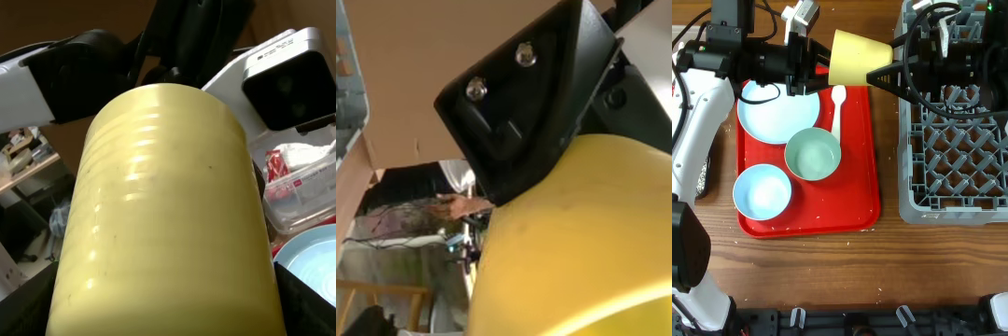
- the spot at column 508, row 304 z-depth (cm): 7.6
- the spot at column 665, row 134 z-depth (cm): 16.9
- the spot at column 515, row 297 z-depth (cm): 7.6
- the spot at column 439, row 59 z-depth (cm): 77.9
- the spot at column 418, row 148 z-depth (cm): 85.0
- the spot at column 455, row 8 z-depth (cm): 74.4
